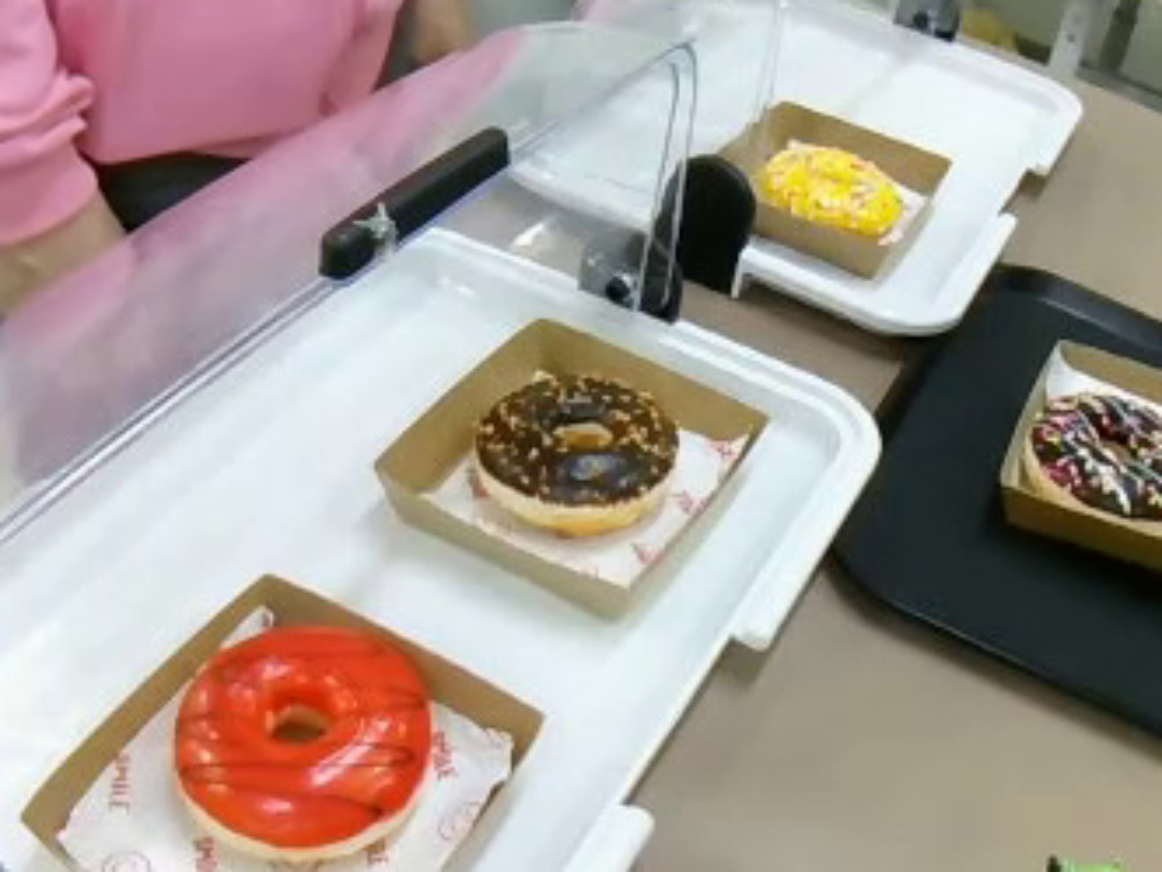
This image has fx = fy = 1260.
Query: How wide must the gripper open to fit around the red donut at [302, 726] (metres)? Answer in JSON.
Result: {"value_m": 0.089}
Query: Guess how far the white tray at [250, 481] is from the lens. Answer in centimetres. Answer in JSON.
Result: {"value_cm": 55.7}
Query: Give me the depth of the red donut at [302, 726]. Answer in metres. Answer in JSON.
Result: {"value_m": 0.432}
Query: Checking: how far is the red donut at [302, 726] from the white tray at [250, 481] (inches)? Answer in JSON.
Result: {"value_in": 6.7}
